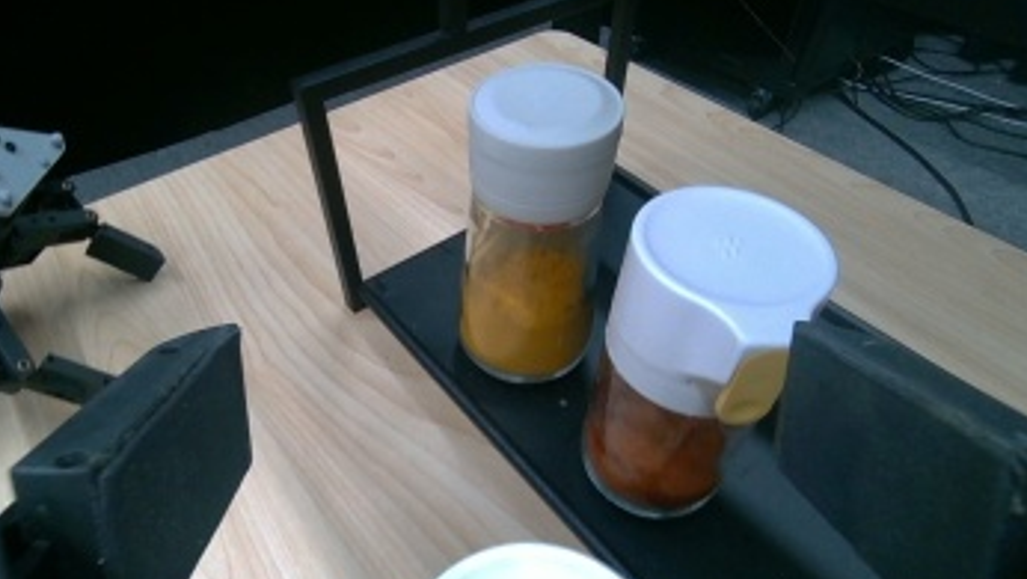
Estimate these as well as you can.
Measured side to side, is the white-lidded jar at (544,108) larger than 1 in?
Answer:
yes
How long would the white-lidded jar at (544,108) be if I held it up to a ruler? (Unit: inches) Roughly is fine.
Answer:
6 in
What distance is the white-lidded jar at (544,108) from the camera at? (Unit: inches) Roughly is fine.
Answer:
9 in
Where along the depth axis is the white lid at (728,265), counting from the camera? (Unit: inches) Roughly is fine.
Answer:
7 in
